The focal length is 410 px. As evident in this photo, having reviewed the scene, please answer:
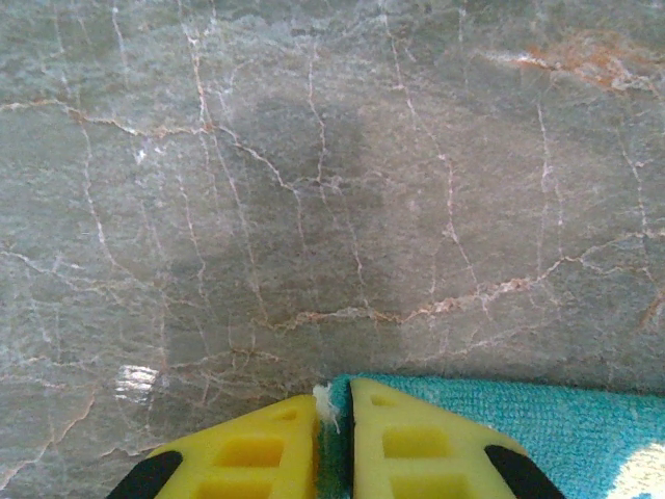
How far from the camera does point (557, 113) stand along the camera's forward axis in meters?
0.086

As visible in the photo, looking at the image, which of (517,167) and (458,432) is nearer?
(458,432)

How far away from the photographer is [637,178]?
0.298 ft

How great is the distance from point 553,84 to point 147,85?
0.082m

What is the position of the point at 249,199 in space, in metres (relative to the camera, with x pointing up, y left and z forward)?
(0.011, 0.016, 0.084)

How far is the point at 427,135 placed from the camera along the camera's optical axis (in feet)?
0.277

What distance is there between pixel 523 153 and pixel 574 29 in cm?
2.6

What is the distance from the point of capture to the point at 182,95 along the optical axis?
78mm

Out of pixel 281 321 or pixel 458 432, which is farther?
pixel 281 321

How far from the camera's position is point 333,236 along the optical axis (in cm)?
8.7

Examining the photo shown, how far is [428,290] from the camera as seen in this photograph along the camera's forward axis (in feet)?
0.301

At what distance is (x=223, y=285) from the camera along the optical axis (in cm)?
8.7

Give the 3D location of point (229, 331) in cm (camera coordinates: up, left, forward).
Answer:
(-1.8, 2.1, 8.9)

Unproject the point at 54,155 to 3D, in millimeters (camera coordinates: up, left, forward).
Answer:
(18, 53, 78)

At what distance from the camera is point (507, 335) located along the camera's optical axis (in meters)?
0.096

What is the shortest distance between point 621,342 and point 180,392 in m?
0.106

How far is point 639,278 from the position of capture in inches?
3.78

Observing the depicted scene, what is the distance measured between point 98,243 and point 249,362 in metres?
0.040

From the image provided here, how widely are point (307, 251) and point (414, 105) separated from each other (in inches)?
1.46

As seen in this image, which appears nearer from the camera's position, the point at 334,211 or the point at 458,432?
the point at 458,432

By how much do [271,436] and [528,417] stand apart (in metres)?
0.060
